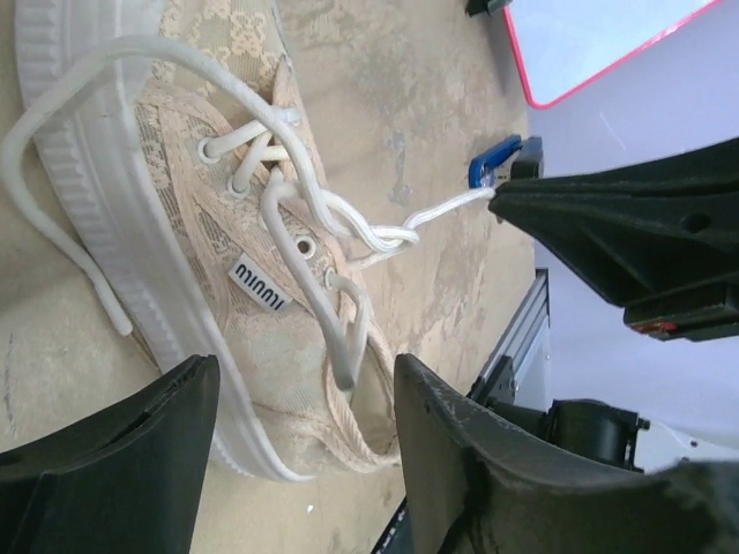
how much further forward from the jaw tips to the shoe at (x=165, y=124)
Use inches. Approximately 2.3 in.
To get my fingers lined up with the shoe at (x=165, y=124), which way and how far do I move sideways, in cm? 4.4 cm to the left or so.
